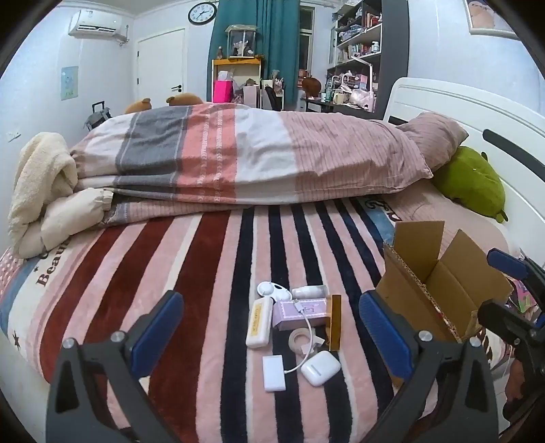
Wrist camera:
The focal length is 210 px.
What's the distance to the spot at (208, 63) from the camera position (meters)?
The depth is 2.021 m.
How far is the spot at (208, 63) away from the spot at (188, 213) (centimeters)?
Estimated: 270.0 cm.
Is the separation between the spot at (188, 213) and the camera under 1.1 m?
Yes
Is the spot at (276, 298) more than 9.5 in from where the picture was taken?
Yes
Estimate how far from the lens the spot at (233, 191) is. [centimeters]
52.9 cm or so.
